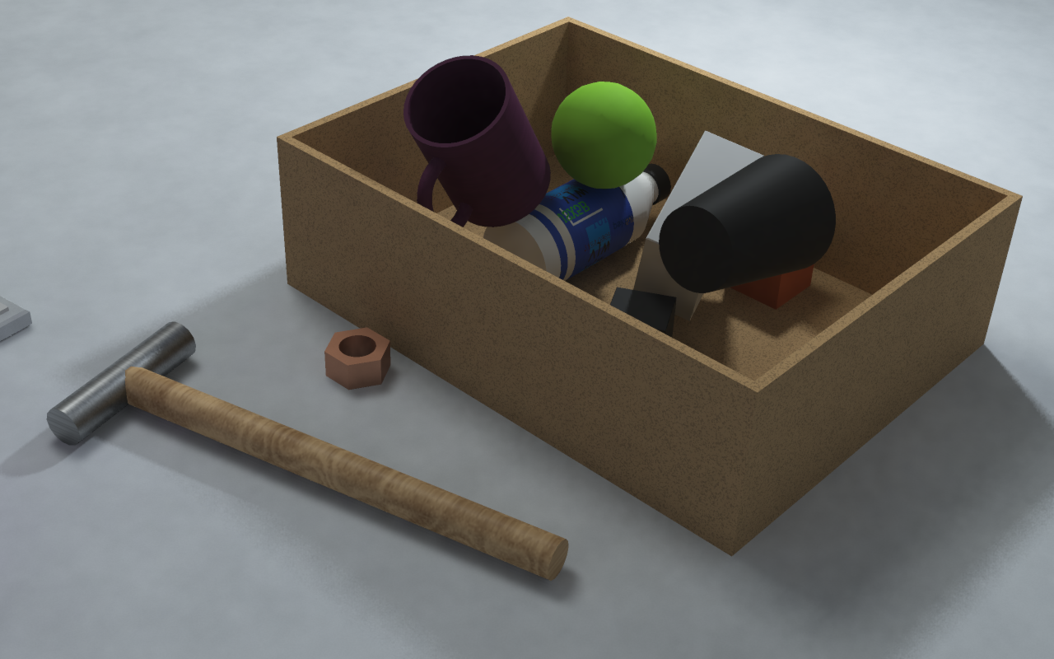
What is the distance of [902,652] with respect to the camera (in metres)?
0.785

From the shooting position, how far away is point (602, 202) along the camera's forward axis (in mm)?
1052

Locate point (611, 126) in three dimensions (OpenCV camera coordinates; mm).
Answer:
(58, -140, 1004)

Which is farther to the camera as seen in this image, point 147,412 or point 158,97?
point 158,97

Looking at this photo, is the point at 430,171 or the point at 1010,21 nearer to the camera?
the point at 430,171

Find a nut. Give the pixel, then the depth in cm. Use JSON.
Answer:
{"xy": [357, 358], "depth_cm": 95.2}

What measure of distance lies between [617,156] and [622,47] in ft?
0.529

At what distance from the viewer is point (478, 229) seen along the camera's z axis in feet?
3.686

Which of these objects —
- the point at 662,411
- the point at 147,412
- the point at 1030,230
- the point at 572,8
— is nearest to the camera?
the point at 662,411

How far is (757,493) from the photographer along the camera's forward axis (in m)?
0.830

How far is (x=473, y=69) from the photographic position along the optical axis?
97.6cm

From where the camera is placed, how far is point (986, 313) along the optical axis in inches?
39.41

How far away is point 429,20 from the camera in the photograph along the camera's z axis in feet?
4.771

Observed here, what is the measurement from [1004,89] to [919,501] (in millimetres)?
620

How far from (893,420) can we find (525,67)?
0.410 m

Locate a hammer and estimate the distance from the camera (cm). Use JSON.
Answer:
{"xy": [295, 452], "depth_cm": 87.1}

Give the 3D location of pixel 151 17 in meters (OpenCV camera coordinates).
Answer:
(-0.371, -0.308, 1.437)

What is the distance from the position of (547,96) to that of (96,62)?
0.452 metres

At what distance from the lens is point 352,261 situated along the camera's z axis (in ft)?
3.240
